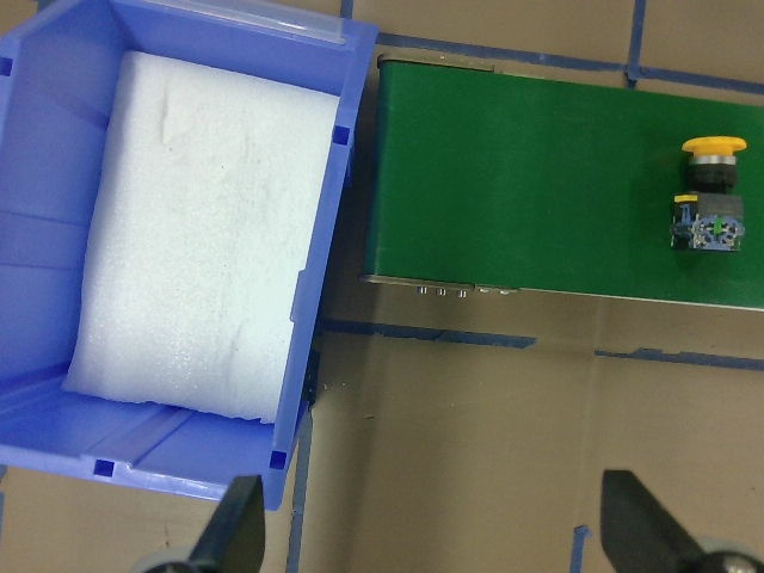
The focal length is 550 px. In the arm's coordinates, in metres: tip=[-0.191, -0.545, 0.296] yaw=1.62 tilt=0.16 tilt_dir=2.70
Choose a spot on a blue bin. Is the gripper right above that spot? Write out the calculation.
Blue bin: pixel (60, 60)
Spot straight below the gripper: (376, 369)
Gap right in the image: about -0.199 m
Gap up in the image: about 0.210 m
Image right, in the arm's axes = (cos(yaw), sin(yaw)) = (cos(1.62), sin(1.62)) = (-0.049, 0.999)
Image up, in the arm's axes = (-sin(yaw), cos(yaw)) = (-0.999, -0.049)
Move = gap right * image right + gap up * image up = -0.199 * (-0.049, 0.999) + 0.210 * (-0.999, -0.049) = (-0.200, -0.209) m
Target = tip + move = (-0.191, -0.545) + (-0.200, -0.209) = (-0.391, -0.754) m
Distance to move = sqrt((-0.200)^2 + (-0.209)^2) = 0.289 m
Lined up (within 0.02 m)? 0.289 >= 0.02, so no
